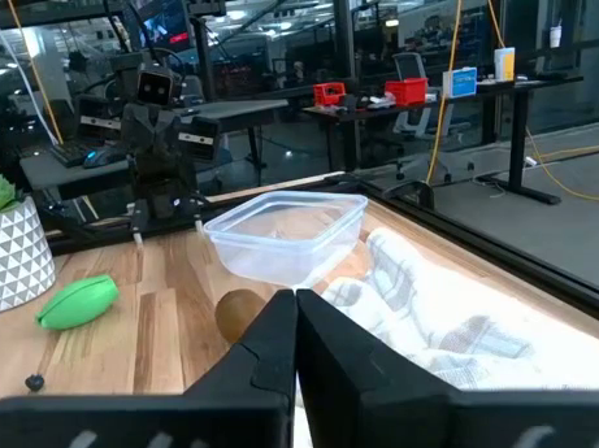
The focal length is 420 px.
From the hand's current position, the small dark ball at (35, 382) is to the left.
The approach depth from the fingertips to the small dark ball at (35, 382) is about 8.4 inches.
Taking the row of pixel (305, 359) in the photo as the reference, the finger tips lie above it.
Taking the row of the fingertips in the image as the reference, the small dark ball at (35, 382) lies below it.
